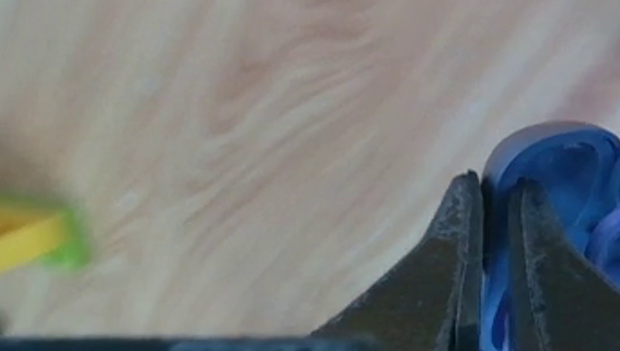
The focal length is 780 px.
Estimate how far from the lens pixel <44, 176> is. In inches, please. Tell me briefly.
From the lens, pixel <44, 176> is about 16.6 in away.

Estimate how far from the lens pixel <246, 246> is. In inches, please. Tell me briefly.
From the lens, pixel <246, 246> is about 14.2 in away.

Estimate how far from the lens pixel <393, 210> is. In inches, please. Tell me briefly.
From the lens, pixel <393, 210> is about 12.1 in away.

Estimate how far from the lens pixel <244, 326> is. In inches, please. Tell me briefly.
From the lens, pixel <244, 326> is about 15.0 in away.

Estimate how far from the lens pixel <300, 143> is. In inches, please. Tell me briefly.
From the lens, pixel <300, 143> is about 12.6 in away.

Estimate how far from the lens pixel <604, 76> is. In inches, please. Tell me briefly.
From the lens, pixel <604, 76> is about 9.3 in away.

